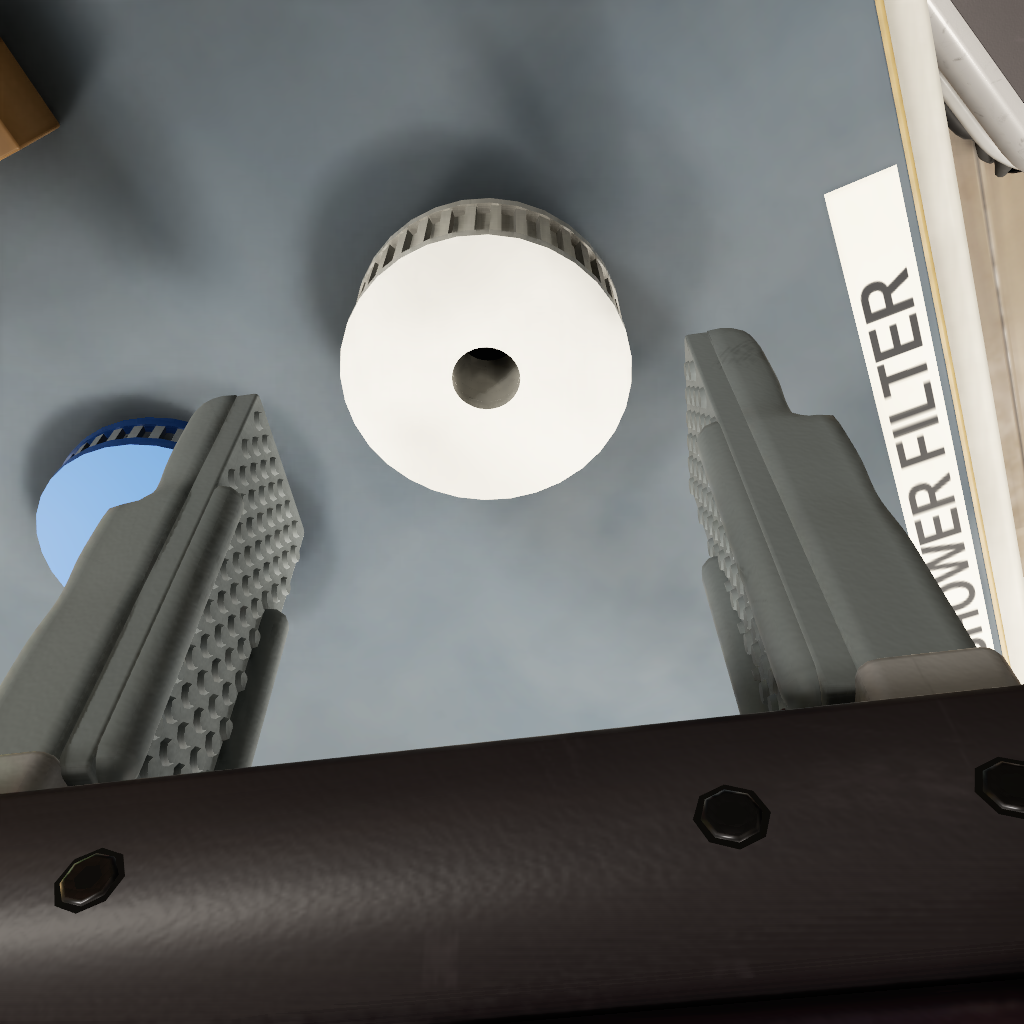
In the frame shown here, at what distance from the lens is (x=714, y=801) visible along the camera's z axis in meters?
0.061

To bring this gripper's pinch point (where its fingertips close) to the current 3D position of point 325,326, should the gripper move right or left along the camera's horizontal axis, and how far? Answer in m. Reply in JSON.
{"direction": "left", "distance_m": 0.034}

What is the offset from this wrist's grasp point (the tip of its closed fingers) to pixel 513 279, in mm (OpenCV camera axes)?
(5, -30, 15)

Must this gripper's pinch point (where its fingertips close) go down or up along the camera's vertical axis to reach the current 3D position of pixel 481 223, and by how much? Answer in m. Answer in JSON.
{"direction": "up", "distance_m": 0.042}

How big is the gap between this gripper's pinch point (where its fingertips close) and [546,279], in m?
0.035

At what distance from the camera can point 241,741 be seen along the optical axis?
11.8cm

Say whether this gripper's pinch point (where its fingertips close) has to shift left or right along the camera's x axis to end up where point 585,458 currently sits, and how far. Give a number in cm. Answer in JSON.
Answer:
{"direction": "right", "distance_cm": 2.0}

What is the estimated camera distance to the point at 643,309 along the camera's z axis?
195 mm

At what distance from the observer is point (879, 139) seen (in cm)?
17.6

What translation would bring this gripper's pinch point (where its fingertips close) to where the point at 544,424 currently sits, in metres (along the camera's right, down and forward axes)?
(0.011, -0.005, 0.032)

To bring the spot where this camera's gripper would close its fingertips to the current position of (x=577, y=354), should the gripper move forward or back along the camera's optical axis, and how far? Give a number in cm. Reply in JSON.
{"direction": "forward", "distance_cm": 2.4}

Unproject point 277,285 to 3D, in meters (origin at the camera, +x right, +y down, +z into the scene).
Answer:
(-0.048, -0.047, 0.192)

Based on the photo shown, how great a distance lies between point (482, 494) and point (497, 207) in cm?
5.7

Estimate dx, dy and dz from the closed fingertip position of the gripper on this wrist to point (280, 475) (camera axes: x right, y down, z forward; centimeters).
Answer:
(-3.3, 0.6, 0.0)

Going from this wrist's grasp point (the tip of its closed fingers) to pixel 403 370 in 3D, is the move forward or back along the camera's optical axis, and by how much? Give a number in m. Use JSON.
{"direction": "forward", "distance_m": 0.025}

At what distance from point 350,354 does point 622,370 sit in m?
0.052

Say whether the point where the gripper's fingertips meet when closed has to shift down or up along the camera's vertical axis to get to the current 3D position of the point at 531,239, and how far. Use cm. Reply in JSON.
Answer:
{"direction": "up", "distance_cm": 3.6}

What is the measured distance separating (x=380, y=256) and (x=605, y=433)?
0.057 m

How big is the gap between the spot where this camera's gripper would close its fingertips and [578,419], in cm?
3.7

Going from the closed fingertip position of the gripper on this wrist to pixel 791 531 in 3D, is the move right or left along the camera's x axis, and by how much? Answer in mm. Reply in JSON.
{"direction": "right", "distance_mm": 35}
